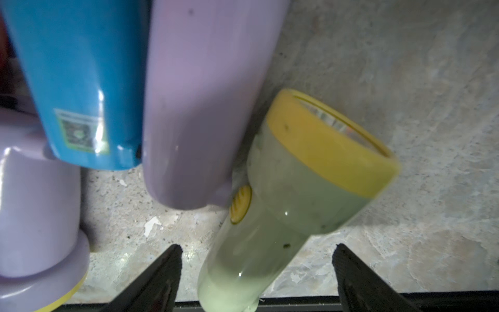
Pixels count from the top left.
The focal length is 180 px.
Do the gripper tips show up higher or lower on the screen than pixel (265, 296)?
higher
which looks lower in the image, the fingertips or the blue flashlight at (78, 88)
the fingertips
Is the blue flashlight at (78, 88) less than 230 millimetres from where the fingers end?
yep
